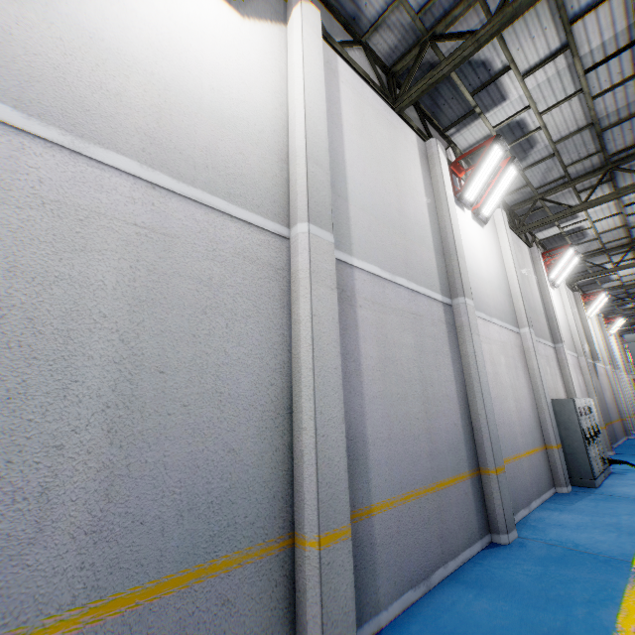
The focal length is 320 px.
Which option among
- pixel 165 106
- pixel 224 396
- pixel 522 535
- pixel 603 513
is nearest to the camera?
pixel 224 396

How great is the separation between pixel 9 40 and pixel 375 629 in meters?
5.79

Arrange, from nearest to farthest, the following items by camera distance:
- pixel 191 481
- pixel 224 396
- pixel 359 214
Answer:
pixel 191 481 < pixel 224 396 < pixel 359 214

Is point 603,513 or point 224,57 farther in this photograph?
point 603,513

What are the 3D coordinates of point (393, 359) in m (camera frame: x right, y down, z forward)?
(1.06, 0.59, 4.45)

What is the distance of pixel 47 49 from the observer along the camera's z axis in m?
2.37

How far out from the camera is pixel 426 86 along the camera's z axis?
6.11 m

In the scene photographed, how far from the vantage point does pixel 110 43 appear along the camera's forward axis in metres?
2.72

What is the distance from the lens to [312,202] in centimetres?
368

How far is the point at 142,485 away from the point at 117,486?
0.48 ft

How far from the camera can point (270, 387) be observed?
9.78ft

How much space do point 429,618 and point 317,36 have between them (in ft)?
24.7

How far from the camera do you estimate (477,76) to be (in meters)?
7.14

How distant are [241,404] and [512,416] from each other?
22.0 feet

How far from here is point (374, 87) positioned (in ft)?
20.0

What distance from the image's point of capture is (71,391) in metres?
2.00

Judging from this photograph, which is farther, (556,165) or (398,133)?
(556,165)

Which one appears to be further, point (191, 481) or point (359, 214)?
point (359, 214)

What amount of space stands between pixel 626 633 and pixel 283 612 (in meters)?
3.26

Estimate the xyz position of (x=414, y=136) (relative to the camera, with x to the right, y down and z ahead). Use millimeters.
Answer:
(2136, -3999, 7012)

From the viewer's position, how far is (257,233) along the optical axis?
3322 millimetres

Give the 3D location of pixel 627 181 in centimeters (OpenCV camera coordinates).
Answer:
(1048, -461, 1073)

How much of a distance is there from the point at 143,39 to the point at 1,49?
47.5 inches
